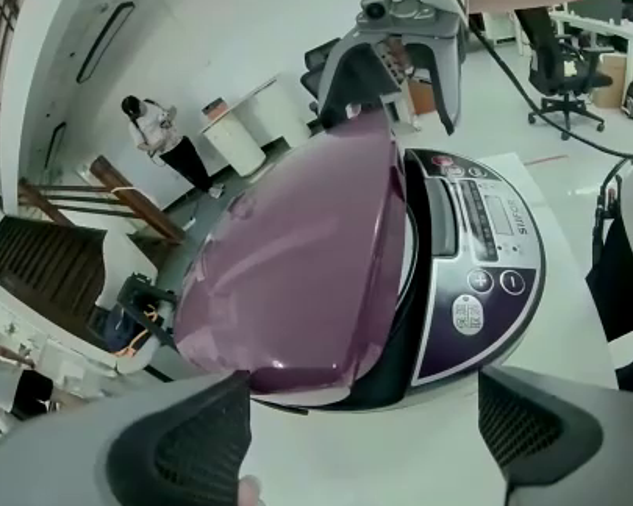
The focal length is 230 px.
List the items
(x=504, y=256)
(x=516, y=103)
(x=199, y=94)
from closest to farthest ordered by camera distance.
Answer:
(x=504, y=256) < (x=516, y=103) < (x=199, y=94)

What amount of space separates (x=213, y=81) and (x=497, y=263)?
3.295m

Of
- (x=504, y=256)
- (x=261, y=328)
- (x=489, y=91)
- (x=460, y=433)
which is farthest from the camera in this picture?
(x=489, y=91)

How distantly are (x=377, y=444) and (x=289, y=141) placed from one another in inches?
107.45

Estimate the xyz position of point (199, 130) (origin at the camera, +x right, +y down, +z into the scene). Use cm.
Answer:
(-161.5, -162.4, 289.9)

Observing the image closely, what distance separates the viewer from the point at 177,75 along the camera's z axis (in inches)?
90.93

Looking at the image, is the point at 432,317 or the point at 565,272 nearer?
the point at 432,317

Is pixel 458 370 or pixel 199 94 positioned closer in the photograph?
pixel 458 370

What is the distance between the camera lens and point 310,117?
2618 millimetres

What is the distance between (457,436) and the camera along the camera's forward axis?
209mm

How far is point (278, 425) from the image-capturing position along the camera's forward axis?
342 mm

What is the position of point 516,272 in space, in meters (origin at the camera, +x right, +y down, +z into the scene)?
(0.118, 0.012, 0.109)

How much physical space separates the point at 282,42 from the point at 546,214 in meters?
2.786

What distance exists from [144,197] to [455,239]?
3019 millimetres

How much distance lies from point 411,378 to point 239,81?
3.155 m

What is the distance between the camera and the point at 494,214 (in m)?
0.136

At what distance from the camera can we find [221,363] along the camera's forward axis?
9.7 centimetres

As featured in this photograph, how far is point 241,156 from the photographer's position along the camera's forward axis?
2.649 m

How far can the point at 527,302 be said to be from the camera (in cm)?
9.9

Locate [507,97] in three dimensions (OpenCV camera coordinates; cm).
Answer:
(184.0, -161.7, 162.9)

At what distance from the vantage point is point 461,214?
0.467 ft

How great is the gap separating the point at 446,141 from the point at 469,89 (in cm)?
108.8

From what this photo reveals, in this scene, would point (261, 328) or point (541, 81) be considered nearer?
point (261, 328)
